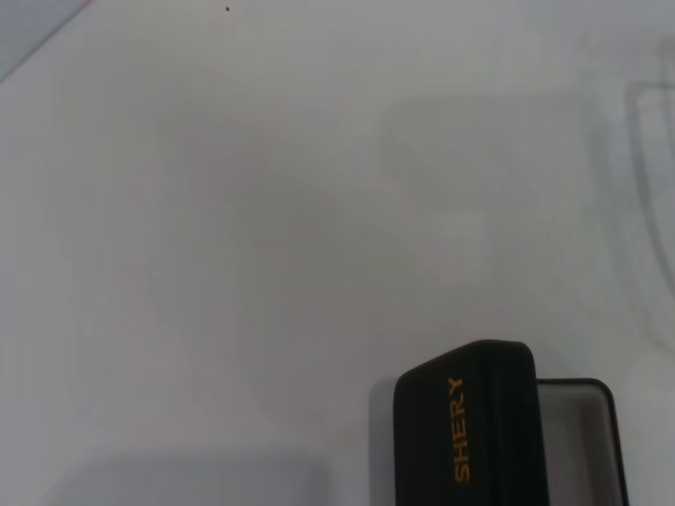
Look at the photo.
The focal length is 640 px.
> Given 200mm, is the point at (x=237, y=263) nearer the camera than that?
No.
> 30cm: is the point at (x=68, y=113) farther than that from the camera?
Yes.
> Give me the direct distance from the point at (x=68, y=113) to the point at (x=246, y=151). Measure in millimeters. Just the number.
134
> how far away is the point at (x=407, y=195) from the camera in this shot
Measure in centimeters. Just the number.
42.9
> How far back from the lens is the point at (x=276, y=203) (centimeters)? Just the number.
42.9
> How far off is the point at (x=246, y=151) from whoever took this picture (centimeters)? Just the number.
44.4
